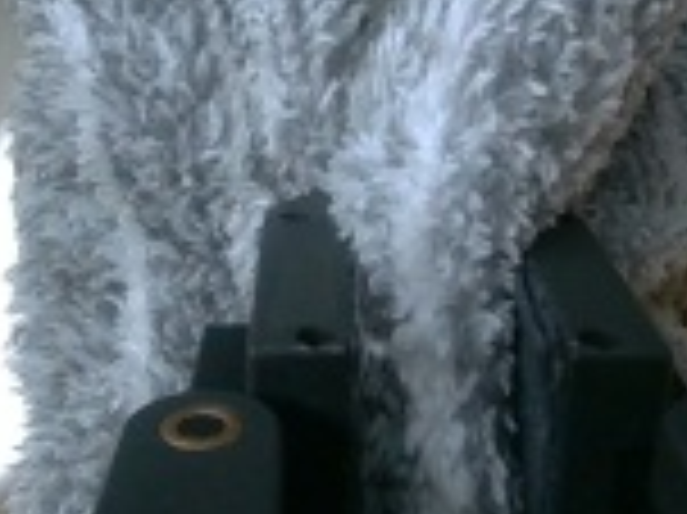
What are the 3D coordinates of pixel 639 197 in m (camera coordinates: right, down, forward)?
(0.029, -0.006, 0.097)

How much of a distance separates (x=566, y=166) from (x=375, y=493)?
0.033 metres

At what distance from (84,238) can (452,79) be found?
4.1 cm

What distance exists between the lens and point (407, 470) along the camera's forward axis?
0.084 metres

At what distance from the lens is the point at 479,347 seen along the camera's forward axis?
85 mm

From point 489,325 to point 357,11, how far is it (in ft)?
0.104

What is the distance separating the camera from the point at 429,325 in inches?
3.36

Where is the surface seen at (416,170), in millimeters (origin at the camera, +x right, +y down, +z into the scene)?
(6, -8, 89)

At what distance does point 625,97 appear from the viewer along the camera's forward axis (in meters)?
0.091

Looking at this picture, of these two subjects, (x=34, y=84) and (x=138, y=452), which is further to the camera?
(x=34, y=84)

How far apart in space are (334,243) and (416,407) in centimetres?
1.6

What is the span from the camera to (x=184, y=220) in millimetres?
97

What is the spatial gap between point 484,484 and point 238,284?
30 millimetres

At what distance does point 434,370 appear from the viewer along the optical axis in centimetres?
8.5

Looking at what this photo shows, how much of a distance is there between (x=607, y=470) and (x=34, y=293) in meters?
0.062

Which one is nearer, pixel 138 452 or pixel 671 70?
pixel 138 452

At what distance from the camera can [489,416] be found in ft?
0.275

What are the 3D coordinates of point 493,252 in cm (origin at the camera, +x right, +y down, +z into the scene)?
(1.3, 0.0, 8.6)

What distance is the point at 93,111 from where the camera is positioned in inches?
3.85

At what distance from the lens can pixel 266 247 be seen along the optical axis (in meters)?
0.088

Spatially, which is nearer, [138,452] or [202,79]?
[138,452]
